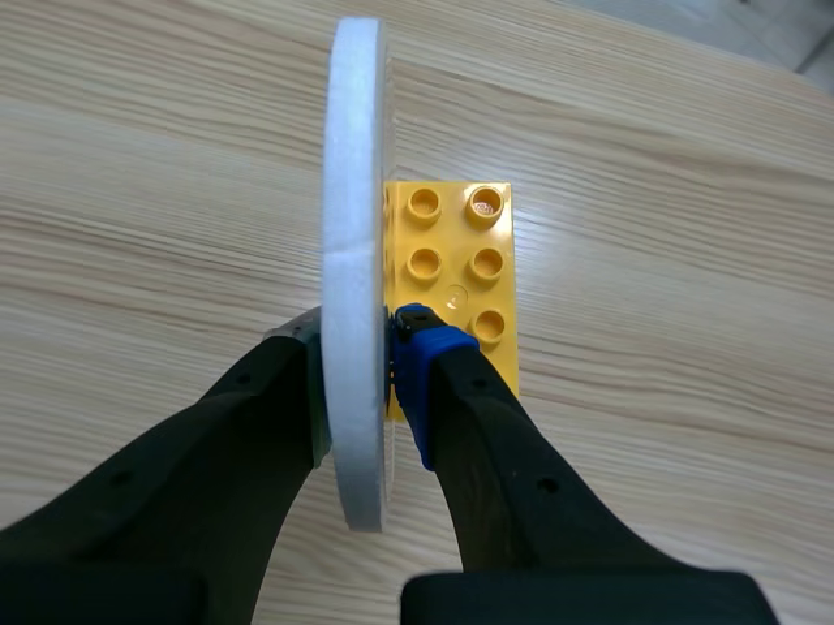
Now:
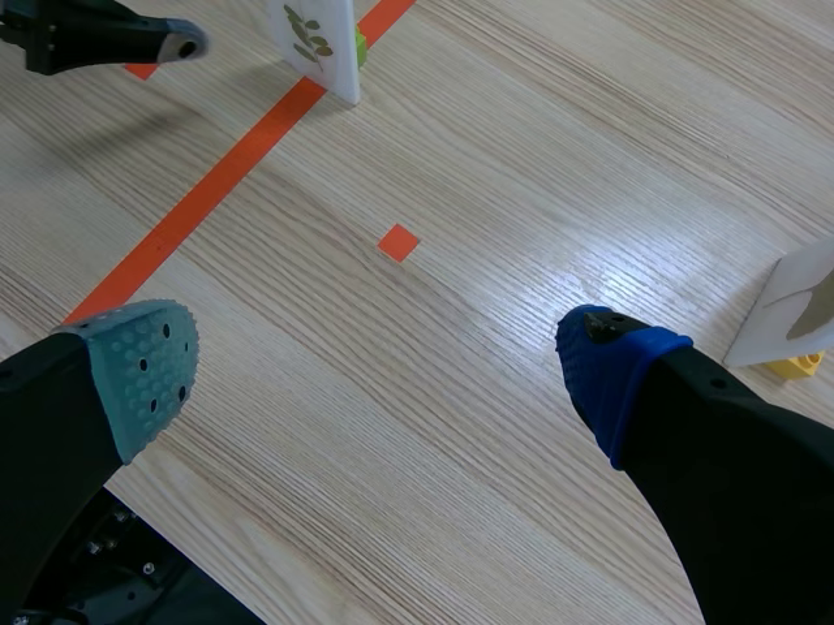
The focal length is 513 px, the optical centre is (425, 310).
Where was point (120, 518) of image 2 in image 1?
out of view
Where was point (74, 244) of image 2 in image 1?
out of view
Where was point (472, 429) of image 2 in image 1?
out of view
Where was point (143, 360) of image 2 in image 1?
on the gripper
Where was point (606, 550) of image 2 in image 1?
out of view
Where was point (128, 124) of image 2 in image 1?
out of view
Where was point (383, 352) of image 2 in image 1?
out of view
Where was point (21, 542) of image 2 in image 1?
on the gripper
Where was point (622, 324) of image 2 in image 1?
on the gripper
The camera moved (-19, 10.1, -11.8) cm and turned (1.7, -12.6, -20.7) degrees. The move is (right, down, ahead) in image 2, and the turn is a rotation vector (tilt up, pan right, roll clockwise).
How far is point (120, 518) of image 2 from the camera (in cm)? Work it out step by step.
In image 1: out of view, so can't triangulate
Depth by eye ≈ 28.6 cm
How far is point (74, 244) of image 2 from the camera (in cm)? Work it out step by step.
In image 1: out of view, so can't triangulate
Depth by eye ≈ 31.3 cm
